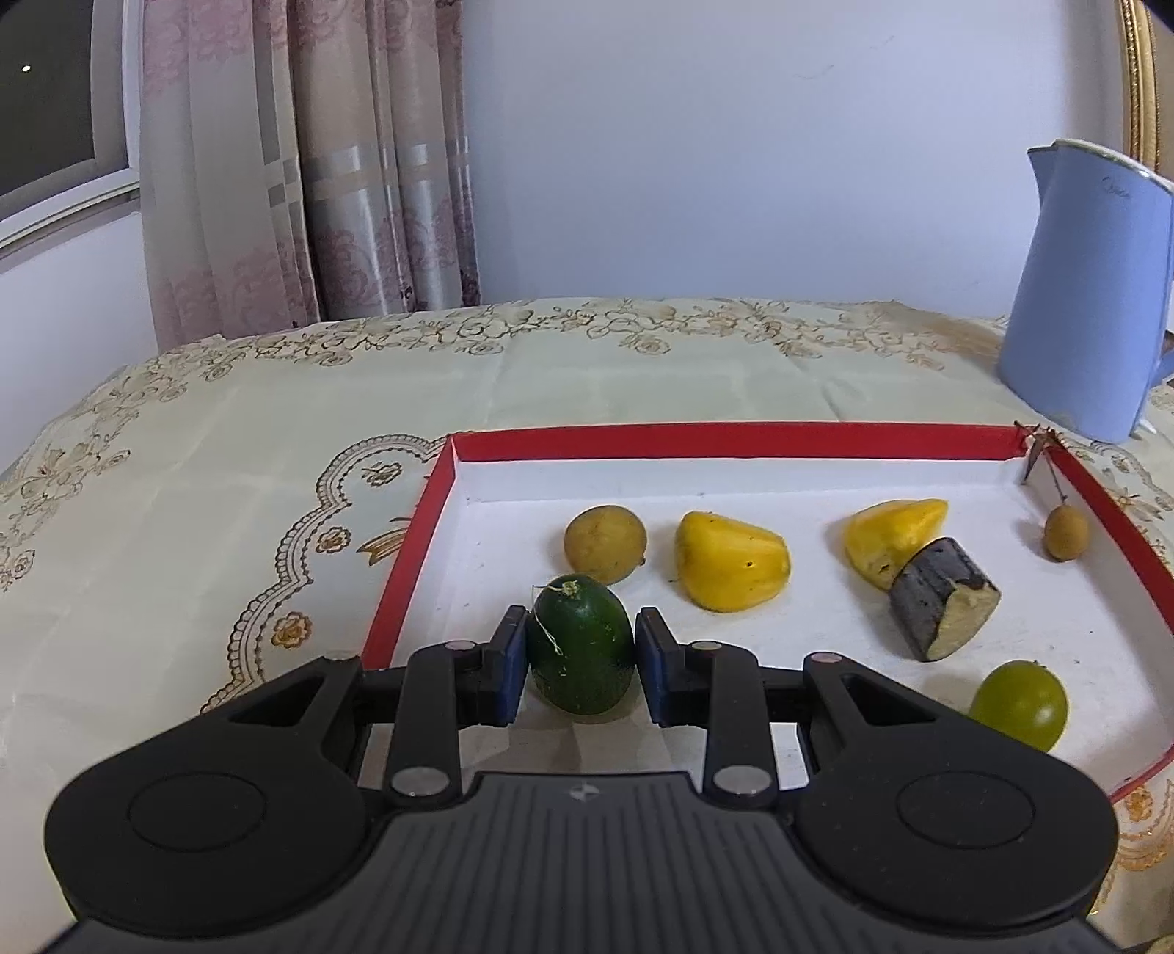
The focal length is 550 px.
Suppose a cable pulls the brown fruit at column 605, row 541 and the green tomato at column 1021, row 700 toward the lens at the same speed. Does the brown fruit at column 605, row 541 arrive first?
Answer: No.
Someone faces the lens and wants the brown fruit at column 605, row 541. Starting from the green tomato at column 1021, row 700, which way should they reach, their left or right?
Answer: Right.
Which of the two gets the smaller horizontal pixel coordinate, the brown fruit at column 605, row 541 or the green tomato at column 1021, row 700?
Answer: The brown fruit.
